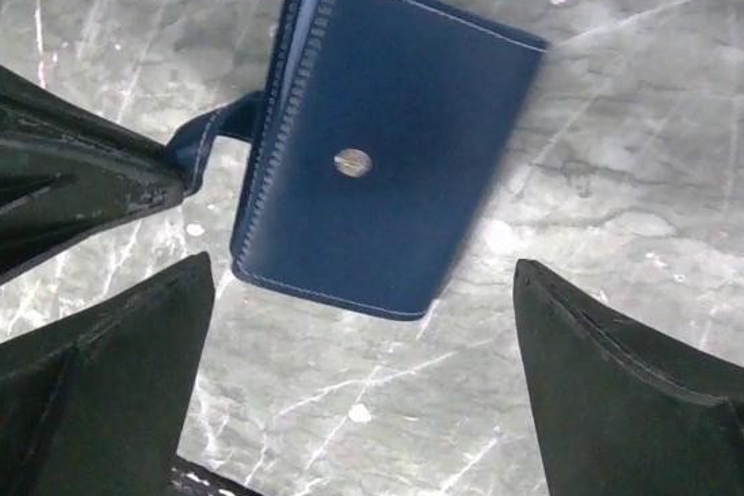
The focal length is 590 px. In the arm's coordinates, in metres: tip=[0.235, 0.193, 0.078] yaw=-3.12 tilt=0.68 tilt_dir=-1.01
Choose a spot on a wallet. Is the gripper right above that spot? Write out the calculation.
Wallet: pixel (381, 164)
Where the gripper would land: (419, 217)
Gap right in the image ≈ -0.010 m
Gap up in the image ≈ 0.019 m
Image right, in the arm's axes = (cos(yaw), sin(yaw)) = (cos(-3.12), sin(-3.12)) = (-1.000, -0.022)
Image up, in the arm's axes = (-sin(yaw), cos(yaw)) = (0.022, -1.000)
Move = gap right · image right + gap up · image up = -0.010 · (-1.000, -0.022) + 0.019 · (0.022, -1.000) = (0.010, -0.019) m
Target = tip + move = (0.235, 0.193) + (0.010, -0.019) = (0.245, 0.174) m
Distance to move = √(0.010² + (-0.019)²) = 0.021 m
Lined up (within 0.02 m)? 0.021 ≥ 0.02, so no
